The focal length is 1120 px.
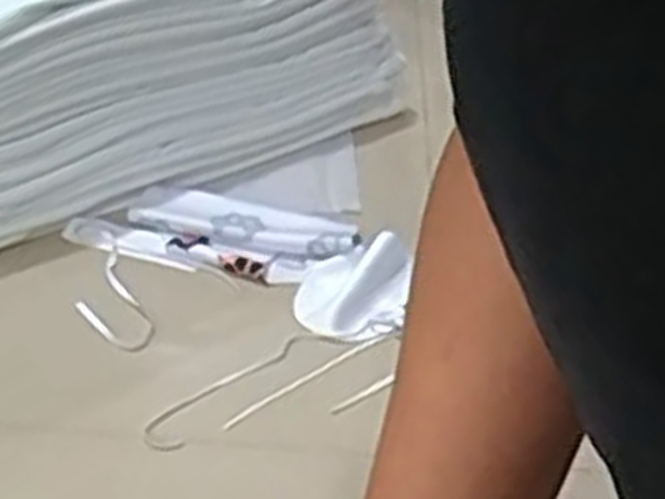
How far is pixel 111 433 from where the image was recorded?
0.603 meters

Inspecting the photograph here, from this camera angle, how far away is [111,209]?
74.7 cm

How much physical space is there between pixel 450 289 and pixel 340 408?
0.224m

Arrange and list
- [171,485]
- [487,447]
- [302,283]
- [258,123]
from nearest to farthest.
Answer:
1. [487,447]
2. [171,485]
3. [302,283]
4. [258,123]

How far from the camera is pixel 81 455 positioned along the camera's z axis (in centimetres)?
59.1

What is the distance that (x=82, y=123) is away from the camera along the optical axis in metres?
0.724

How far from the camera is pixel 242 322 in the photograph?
2.221 feet

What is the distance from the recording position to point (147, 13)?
0.716 meters

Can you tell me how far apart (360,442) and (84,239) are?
0.794 feet

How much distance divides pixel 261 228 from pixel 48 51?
7.03 inches

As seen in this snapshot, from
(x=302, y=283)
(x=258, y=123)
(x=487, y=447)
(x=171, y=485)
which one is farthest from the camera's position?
(x=258, y=123)

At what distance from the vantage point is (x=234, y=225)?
735 mm

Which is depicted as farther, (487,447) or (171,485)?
(171,485)

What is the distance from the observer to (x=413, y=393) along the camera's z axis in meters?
0.400

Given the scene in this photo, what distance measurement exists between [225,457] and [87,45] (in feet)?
0.911

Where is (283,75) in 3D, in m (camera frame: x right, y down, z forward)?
(-0.035, -0.124, 0.796)

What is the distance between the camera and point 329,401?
2.054ft

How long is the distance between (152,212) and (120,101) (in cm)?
7.8

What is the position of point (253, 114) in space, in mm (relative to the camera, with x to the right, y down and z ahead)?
(-56, -95, 791)

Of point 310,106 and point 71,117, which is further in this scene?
point 310,106

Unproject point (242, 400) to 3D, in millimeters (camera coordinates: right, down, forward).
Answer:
(-50, 82, 625)

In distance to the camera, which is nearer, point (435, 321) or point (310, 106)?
point (435, 321)

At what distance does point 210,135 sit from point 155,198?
60 millimetres
